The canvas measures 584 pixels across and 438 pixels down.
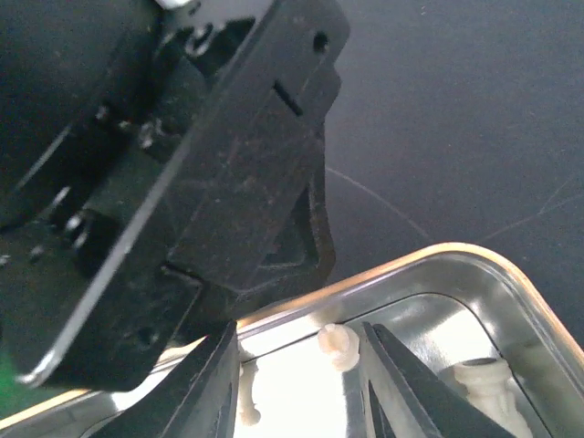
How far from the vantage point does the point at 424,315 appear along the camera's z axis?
141mm

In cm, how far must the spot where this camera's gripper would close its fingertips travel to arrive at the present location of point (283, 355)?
5.7

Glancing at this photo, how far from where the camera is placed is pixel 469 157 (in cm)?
17.7

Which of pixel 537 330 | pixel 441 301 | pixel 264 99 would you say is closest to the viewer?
pixel 264 99

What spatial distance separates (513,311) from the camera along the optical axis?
4.29 inches

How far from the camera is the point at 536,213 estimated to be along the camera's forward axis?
0.513ft

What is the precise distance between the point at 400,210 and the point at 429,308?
5.0 centimetres

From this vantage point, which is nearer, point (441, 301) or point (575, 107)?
point (441, 301)

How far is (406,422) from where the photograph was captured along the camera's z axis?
0.06m

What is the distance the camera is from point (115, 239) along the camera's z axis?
0.04m

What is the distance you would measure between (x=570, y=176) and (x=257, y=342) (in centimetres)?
15.7

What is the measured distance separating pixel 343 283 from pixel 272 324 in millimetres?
29

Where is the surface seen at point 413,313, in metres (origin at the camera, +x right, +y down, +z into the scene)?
(0.050, 0.037, 0.142)

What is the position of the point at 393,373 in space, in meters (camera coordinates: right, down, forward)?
(0.019, 0.028, 0.065)

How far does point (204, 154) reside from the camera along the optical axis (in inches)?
1.70

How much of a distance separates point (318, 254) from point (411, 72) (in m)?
0.15

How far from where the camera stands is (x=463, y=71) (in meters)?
0.20

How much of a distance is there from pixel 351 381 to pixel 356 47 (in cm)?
19.9

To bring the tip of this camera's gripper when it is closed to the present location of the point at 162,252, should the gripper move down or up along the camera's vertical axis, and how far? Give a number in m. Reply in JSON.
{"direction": "up", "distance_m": 0.029}

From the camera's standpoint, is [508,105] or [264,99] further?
[508,105]

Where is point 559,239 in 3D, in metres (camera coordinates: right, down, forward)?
(0.115, 0.008, 0.149)

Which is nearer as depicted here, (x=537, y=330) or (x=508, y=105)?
(x=537, y=330)

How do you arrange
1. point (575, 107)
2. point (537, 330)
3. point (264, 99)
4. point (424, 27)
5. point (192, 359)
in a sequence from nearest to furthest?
point (264, 99) → point (192, 359) → point (537, 330) → point (575, 107) → point (424, 27)

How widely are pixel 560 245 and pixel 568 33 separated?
13.4 cm

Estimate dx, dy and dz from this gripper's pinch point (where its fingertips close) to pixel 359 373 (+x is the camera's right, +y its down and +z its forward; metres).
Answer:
(0.026, 0.027, 0.045)

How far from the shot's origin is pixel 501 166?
0.559 ft

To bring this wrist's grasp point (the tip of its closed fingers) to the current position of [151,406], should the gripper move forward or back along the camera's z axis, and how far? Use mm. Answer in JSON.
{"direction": "back", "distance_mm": 40}
